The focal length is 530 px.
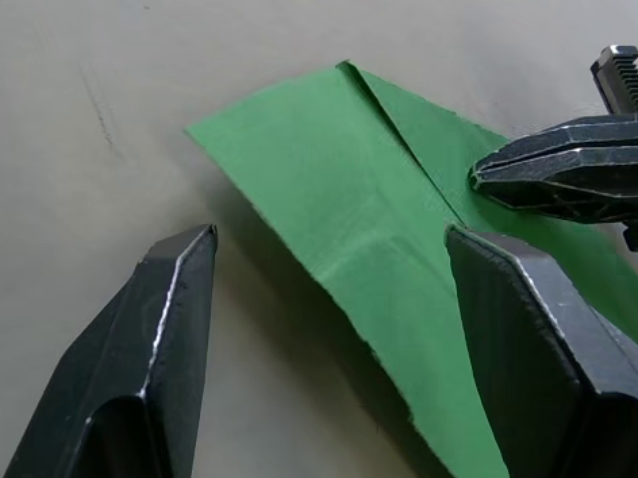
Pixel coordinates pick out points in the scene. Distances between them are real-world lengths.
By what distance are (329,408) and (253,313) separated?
2.5cm

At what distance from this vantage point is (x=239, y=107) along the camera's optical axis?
128 millimetres

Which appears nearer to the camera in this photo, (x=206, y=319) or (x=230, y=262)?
(x=206, y=319)

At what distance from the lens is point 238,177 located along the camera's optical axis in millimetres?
116

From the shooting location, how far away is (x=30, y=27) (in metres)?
0.110

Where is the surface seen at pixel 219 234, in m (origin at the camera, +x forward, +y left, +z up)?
(0.116, 0.022, 0.001)

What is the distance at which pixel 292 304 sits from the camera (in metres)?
0.117

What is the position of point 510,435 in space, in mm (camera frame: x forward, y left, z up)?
(77, -27, -28)

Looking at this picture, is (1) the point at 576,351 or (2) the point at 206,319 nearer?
(1) the point at 576,351

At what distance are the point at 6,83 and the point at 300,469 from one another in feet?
0.318

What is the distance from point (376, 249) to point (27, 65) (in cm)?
8.8

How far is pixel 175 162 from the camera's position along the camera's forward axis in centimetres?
11.7

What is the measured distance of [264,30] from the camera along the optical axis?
0.489 feet

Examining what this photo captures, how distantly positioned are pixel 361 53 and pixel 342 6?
0.020 m

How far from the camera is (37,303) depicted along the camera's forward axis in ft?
0.305

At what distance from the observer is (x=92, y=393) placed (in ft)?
0.199

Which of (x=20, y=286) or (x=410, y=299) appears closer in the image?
(x=20, y=286)

